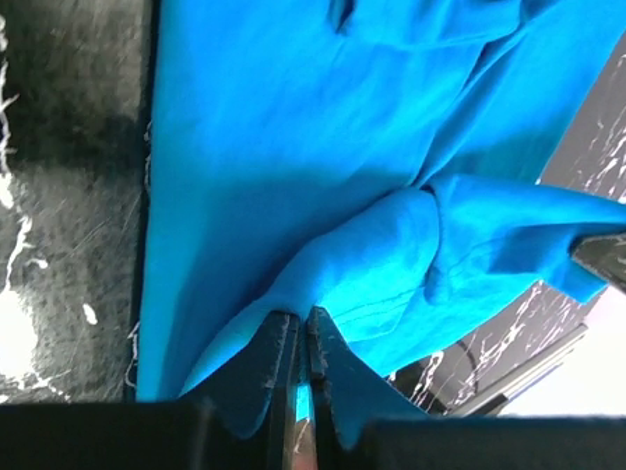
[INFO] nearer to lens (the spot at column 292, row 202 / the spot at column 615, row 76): the spot at column 292, row 202
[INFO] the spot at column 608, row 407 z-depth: 0.793 m
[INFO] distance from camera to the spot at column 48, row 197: 0.133 m
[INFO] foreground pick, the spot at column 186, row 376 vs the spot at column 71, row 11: the spot at column 71, row 11
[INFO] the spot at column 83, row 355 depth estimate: 0.174 m
